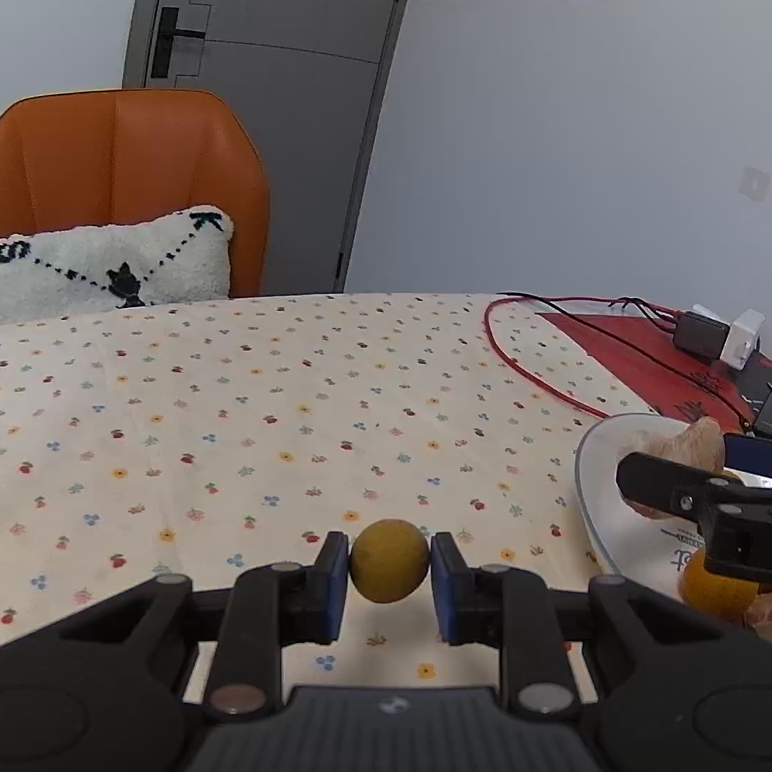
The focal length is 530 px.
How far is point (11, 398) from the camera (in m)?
0.256
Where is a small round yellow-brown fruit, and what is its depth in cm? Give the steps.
Position in the image: (389, 560)
Endpoints: (389, 519), (389, 603)
Apparent size = 603 - 519 = 84 px
Physical size ≈ 2.5 cm
Distance = focal length * physical size / apparent size = 530 * 2.5 / 84 = 15.8 cm
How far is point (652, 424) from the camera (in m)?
0.314
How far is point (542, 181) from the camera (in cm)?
108.5
